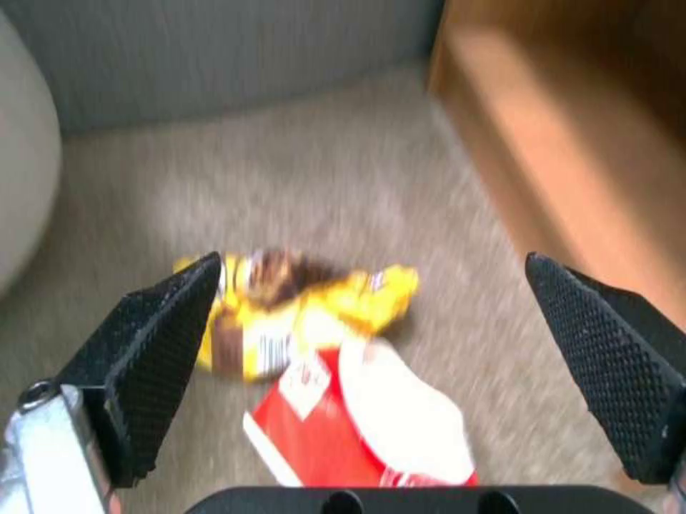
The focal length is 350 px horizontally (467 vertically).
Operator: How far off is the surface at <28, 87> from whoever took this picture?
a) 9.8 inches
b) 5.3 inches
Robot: a)
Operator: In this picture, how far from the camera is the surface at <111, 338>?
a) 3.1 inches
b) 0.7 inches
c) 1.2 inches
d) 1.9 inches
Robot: a)
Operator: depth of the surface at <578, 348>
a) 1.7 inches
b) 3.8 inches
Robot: b)
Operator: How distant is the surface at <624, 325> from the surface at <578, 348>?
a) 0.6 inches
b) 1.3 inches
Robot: a)
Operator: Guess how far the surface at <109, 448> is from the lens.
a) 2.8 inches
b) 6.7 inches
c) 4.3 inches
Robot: a)
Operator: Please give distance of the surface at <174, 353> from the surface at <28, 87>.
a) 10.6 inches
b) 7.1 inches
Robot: a)
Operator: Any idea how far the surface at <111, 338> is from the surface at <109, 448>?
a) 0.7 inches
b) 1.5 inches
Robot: a)
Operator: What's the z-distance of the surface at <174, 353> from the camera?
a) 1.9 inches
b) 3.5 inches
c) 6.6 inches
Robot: b)
